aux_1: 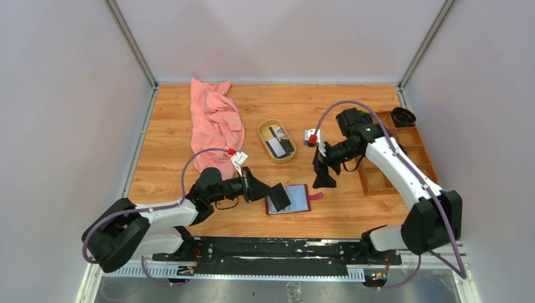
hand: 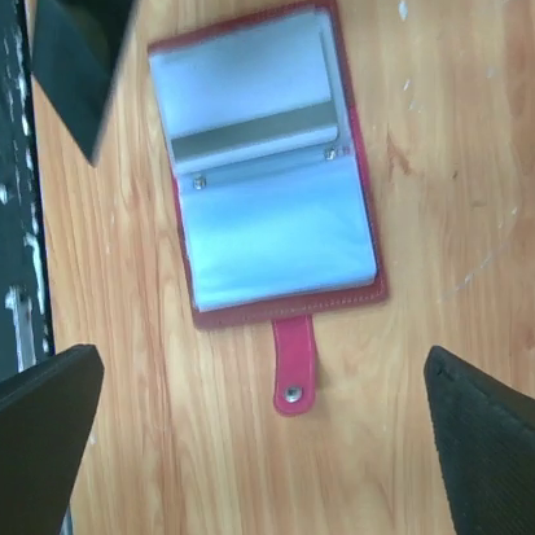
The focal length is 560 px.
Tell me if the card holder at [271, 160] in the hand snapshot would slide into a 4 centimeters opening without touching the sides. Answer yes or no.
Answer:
no
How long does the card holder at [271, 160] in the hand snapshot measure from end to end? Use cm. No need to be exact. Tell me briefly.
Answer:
around 15 centimeters
